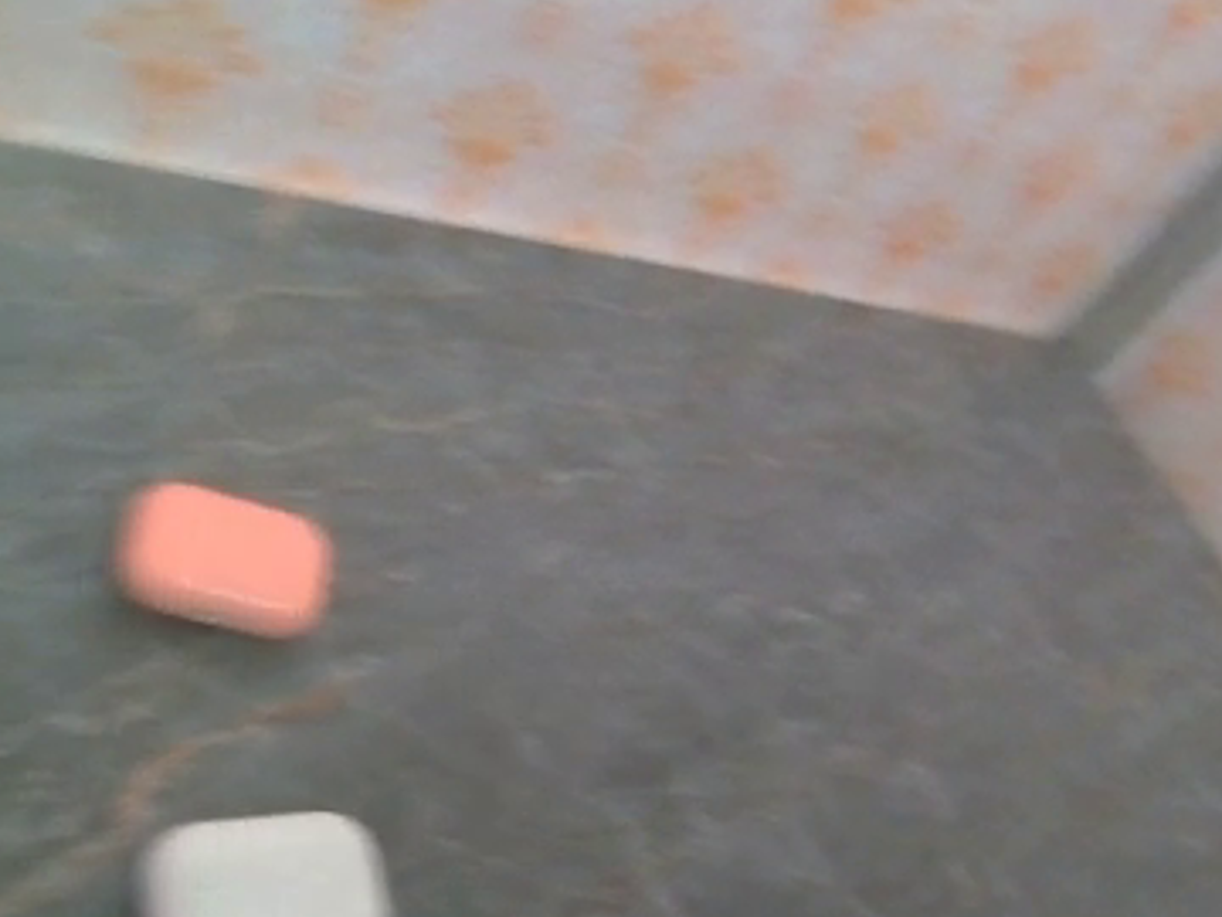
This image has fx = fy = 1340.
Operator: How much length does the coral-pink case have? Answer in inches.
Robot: 2.5 inches
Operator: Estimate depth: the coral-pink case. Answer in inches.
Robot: 15.7 inches
